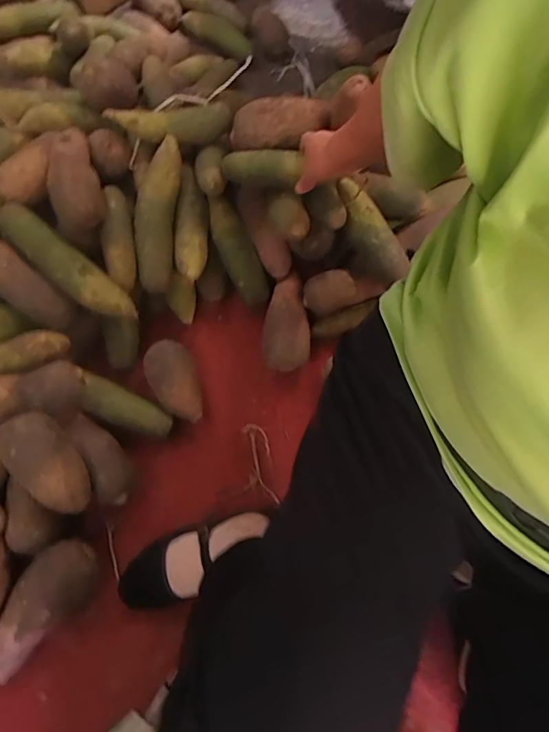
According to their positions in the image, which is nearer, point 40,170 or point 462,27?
point 462,27

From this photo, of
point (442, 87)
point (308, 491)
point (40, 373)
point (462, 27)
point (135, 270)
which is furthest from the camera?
point (135, 270)

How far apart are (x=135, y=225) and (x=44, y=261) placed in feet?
0.480

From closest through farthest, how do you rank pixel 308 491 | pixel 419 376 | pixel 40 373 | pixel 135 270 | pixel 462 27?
pixel 462 27
pixel 419 376
pixel 308 491
pixel 40 373
pixel 135 270

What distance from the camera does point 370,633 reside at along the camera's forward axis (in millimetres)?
310

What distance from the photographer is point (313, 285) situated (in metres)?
0.733

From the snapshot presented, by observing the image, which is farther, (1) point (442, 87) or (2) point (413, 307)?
(2) point (413, 307)

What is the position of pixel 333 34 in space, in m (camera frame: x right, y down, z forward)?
(0.141, -0.794, 1.114)

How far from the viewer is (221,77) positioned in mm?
1000

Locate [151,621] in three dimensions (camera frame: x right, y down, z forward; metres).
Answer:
(-0.164, 0.339, 0.617)

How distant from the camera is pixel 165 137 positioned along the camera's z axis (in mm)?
731

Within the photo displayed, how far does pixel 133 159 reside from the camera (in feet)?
2.478

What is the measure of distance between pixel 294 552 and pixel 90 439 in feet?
1.331

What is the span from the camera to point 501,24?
0.581ft

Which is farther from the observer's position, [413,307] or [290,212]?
[290,212]

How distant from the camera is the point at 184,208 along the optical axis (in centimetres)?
73.3

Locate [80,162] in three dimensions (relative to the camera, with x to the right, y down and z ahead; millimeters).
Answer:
(-279, -294, 670)

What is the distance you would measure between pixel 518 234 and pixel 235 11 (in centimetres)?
118.7

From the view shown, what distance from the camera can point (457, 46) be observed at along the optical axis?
0.190 m

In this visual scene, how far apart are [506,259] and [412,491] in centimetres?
20.2

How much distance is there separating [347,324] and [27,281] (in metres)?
0.479

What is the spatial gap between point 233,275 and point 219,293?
0.125 feet

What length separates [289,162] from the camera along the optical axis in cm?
68.2
